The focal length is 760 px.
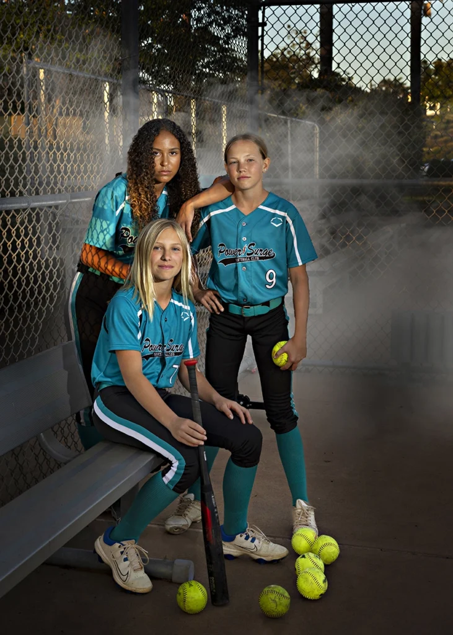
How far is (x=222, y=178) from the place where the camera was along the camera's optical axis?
3.61 meters

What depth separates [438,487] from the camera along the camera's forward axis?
3.99 metres

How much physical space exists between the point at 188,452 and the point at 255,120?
152 inches

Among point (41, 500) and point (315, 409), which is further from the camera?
point (315, 409)

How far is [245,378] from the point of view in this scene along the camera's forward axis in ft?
20.6

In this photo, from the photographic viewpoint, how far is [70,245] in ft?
16.1

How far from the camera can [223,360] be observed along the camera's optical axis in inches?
138

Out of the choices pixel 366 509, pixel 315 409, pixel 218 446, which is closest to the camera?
pixel 218 446

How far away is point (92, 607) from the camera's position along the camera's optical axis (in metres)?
2.85

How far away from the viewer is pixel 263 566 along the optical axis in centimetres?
317

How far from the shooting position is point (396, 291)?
9.23 m

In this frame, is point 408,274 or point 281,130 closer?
point 281,130

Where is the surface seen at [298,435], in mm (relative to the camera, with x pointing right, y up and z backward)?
(331, -541, -3506)

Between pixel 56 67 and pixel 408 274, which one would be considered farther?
pixel 408 274

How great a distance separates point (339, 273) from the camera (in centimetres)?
966

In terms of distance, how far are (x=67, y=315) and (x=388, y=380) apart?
3532 millimetres

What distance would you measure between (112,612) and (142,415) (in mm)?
728

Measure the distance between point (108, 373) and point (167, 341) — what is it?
27 centimetres

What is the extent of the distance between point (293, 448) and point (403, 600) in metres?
0.84

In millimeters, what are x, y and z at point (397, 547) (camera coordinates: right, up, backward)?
(746, -1004, -3322)

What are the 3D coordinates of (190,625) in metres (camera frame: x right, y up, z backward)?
(-0.13, -1.10, -2.72)

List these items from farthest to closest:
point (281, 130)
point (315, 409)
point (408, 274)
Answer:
point (408, 274), point (281, 130), point (315, 409)

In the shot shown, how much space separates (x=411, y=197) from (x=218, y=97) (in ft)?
17.4
